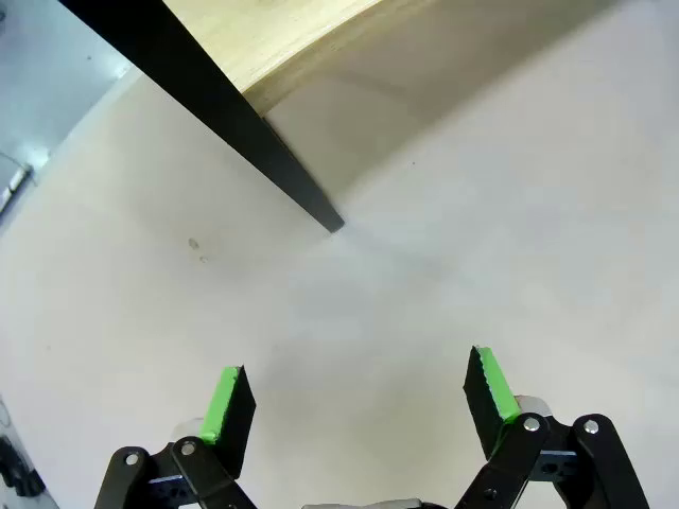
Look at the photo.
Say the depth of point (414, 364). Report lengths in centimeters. 22.4 cm
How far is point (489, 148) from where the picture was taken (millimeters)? 234 mm
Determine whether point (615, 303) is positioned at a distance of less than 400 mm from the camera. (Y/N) Y
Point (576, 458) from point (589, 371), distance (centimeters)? 16.5 cm
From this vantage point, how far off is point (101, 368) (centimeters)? 24.3 cm
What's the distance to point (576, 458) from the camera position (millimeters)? 81 mm
